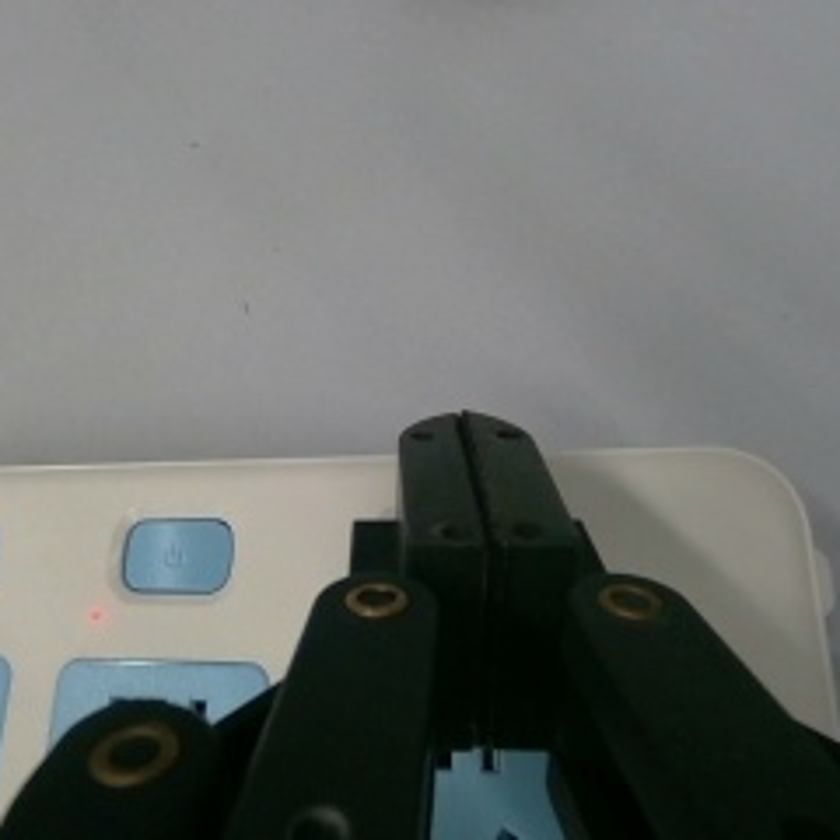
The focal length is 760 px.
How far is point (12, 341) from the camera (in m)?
0.174
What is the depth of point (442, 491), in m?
0.081
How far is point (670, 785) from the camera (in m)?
0.047
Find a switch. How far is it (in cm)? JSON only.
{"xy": [176, 551], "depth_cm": 11.9}
